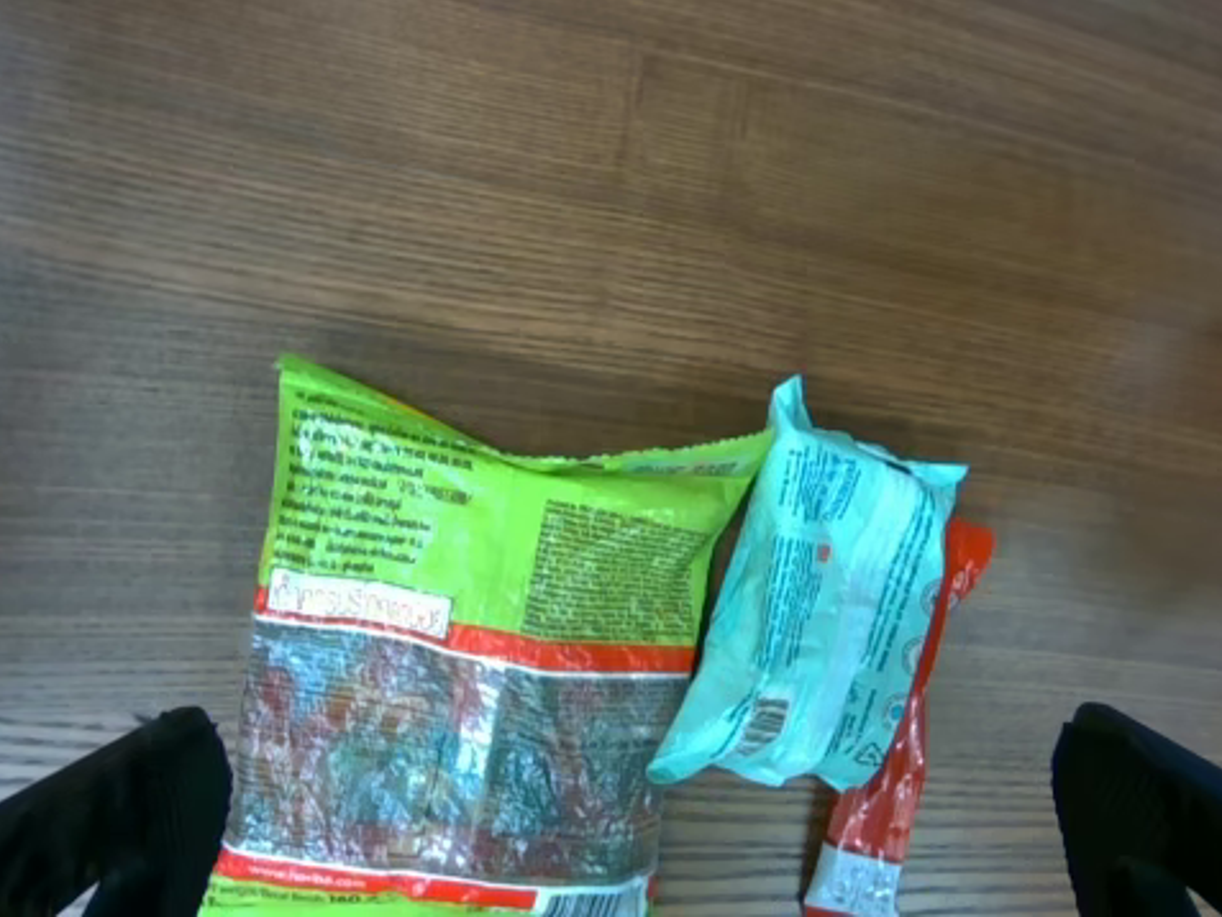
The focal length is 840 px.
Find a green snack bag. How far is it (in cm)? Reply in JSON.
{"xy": [480, 580], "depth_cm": 22.9}
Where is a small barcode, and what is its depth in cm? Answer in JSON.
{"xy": [772, 710], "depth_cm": 24.6}
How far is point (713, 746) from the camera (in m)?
0.242
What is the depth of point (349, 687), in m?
0.230
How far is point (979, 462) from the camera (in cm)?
30.5
